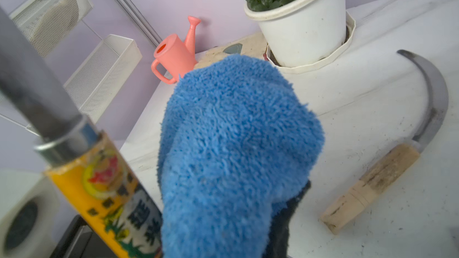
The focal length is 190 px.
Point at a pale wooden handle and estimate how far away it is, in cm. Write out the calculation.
Pixel: (390, 167)
Opposite edges: (327, 226), (412, 147)
Size in pixels = √((412 − 327)² + (226 − 147)²) = 116 px
Actual size ≈ 12.6 cm
Distance from the camera = focal length × actual size / size in pixels = 190 × 12.6 / 116 = 20.6 cm
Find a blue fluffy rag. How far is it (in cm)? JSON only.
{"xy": [243, 137], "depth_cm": 5.9}
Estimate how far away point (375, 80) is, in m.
0.287
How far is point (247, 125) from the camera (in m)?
0.060
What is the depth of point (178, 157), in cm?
6.2
